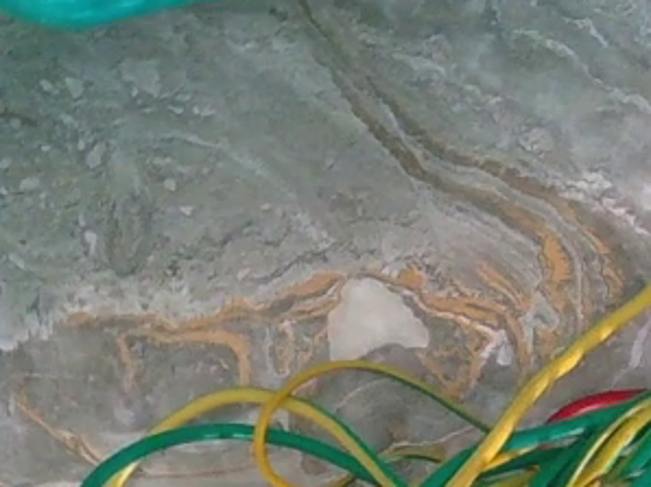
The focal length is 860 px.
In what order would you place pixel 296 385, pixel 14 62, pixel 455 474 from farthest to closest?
pixel 14 62 → pixel 296 385 → pixel 455 474

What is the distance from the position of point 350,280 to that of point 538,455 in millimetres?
57

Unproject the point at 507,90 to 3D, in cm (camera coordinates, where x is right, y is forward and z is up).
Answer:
(4.0, 19.0, 3.3)

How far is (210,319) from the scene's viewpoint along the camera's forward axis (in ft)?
0.616

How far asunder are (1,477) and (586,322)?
130 millimetres

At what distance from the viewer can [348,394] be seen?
181 mm

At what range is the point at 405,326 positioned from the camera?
18.3cm

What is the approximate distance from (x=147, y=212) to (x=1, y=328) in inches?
1.60

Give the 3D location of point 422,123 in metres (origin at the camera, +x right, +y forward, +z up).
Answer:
(0.022, 0.191, 0.026)

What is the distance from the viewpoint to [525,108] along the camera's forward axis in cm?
18.9

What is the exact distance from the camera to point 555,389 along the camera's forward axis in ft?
0.578

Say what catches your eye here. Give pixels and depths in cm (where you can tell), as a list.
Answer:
- marbled tabletop (22, 252): 19.6 cm
- cables (569, 470)

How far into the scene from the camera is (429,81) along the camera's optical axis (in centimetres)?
19.3

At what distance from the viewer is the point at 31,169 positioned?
0.199m

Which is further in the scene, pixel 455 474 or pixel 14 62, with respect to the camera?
pixel 14 62

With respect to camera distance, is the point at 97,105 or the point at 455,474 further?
the point at 97,105

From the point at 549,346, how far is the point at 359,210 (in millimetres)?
50

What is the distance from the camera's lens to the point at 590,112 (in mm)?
187
